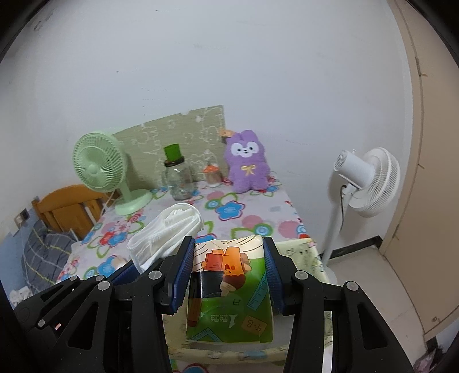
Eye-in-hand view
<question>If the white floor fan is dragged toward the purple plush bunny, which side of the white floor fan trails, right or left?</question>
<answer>right</answer>
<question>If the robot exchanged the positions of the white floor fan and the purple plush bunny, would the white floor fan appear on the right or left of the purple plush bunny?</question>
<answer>left</answer>
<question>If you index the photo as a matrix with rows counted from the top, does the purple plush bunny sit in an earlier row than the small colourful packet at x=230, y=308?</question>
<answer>yes</answer>
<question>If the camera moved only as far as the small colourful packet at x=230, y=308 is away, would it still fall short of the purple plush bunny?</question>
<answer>yes</answer>
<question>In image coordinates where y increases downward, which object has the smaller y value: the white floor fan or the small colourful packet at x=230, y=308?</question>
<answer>the white floor fan</answer>
